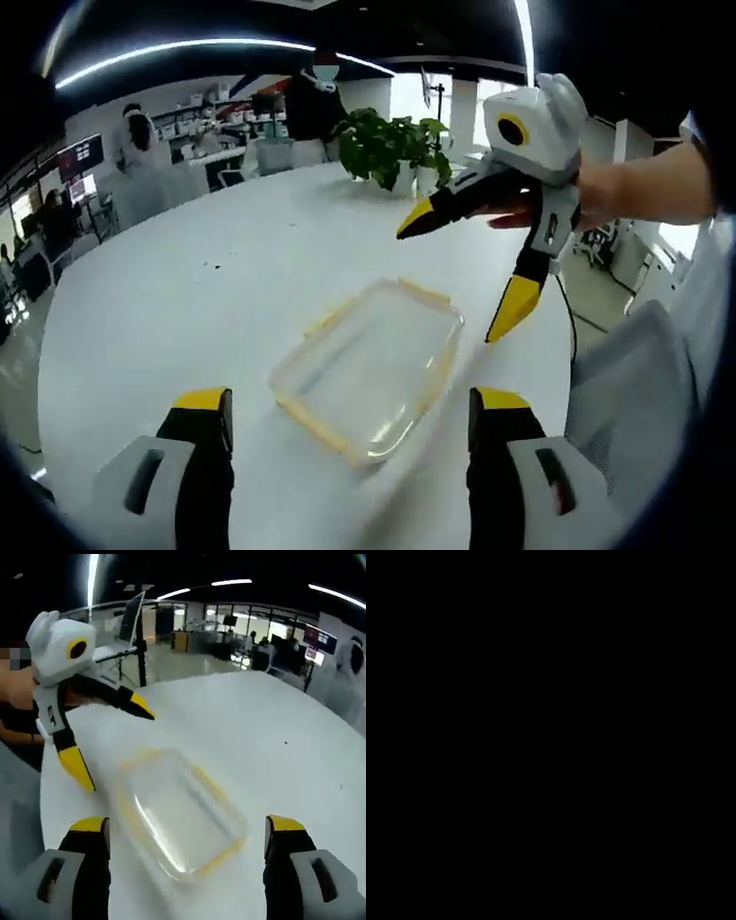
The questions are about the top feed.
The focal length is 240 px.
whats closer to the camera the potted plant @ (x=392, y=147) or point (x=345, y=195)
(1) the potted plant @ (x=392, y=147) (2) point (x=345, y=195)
(1)
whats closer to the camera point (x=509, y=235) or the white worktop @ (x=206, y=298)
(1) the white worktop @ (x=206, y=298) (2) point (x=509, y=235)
(1)
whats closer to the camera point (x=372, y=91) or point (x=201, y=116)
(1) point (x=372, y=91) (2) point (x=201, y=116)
(2)
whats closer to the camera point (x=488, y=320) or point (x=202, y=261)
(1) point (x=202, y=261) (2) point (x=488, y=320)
(2)
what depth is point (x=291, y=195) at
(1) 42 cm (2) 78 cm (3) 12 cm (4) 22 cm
(2)
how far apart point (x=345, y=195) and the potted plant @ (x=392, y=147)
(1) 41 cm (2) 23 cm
(2)
